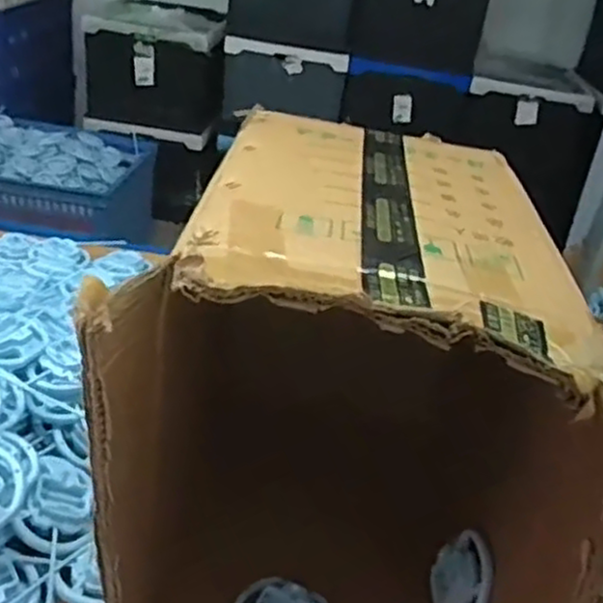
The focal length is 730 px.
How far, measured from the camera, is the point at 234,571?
1013 millimetres

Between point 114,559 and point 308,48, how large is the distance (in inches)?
92.42

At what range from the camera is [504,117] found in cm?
254.5

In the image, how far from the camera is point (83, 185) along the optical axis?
2.491 m

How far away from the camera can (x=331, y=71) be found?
2638 mm

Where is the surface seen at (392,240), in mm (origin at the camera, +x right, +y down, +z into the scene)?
(72, -48, 570)

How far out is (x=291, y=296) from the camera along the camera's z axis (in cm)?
43.3

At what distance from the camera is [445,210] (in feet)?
2.139

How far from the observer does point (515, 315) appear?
0.501 metres

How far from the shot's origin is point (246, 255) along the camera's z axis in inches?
19.78

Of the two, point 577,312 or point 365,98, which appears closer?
point 577,312

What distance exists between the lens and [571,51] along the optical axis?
8.069ft

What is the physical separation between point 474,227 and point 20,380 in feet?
1.859

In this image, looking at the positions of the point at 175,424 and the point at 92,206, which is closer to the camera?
the point at 175,424

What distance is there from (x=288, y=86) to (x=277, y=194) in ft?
7.277

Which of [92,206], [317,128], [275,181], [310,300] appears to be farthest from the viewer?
[92,206]

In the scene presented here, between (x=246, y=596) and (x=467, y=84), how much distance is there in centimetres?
218.1

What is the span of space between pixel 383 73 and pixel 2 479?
2.177m

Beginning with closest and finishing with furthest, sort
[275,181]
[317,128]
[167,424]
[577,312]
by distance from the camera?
[577,312], [275,181], [317,128], [167,424]

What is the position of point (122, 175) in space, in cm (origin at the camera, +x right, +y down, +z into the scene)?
(-63.9, -45.2, 261.5)

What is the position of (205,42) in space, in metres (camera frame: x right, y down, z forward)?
(-0.359, -0.967, 2.734)

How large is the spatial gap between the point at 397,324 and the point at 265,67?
2.456 meters

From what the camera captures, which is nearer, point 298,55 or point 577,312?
point 577,312
